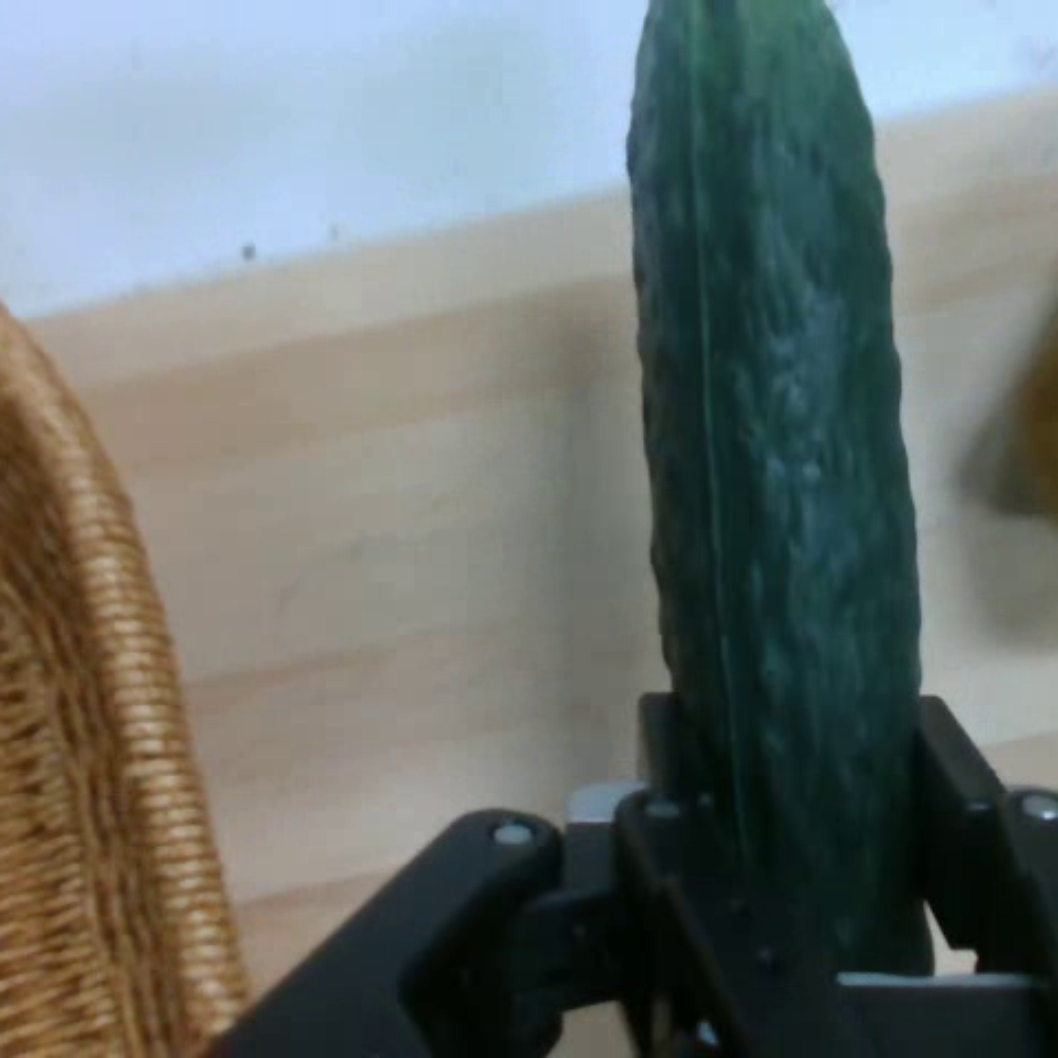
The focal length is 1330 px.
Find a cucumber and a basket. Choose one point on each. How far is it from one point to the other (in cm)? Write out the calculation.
Cucumber: at (765, 347), depth ≈ 15.2 cm
Basket: at (51, 913), depth ≈ 27.8 cm
Difference across the image ≈ 16.4 cm
Depth difference = 27.8 − 15.2 = 12.6 cm
Total distance = √(difference across the image² + depth difference²) = √(16.4² + 12.6²) = 20.7 cm
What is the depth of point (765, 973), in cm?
10.2
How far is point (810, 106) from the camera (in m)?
0.156
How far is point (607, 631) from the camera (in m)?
0.289
